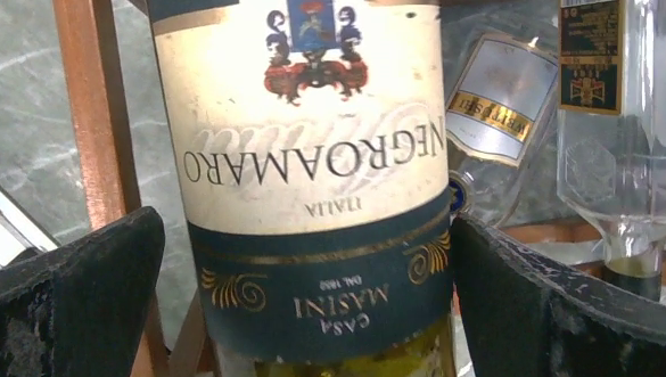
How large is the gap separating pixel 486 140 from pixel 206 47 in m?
0.271

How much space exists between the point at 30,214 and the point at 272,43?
37.4 centimetres

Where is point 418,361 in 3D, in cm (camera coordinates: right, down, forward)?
(2.1, 4.3, 12.4)

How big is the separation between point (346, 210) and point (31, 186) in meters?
0.369

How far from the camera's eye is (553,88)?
1.095 feet

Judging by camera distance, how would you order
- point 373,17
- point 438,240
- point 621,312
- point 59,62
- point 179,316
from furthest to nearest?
point 179,316 → point 59,62 → point 438,240 → point 373,17 → point 621,312

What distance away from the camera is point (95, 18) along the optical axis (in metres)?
0.144

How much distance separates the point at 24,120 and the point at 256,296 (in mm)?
355

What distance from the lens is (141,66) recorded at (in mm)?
381

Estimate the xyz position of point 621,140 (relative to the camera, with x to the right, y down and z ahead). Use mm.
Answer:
(148, -25, 253)

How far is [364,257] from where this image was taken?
0.362ft

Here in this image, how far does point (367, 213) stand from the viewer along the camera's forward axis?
10.8 cm

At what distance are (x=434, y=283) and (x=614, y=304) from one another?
47mm

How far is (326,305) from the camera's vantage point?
0.111m

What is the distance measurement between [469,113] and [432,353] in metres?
0.246

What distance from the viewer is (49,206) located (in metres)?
0.388

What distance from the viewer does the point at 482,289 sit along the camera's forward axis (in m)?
0.120

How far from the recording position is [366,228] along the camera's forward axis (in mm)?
109

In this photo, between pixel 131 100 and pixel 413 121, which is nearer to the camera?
pixel 413 121

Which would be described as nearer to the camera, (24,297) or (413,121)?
(24,297)

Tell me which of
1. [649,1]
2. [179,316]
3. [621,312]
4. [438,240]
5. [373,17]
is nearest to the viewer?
[621,312]

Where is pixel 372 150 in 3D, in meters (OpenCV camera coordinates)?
(0.008, -0.008, 0.105)

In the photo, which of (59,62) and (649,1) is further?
(59,62)
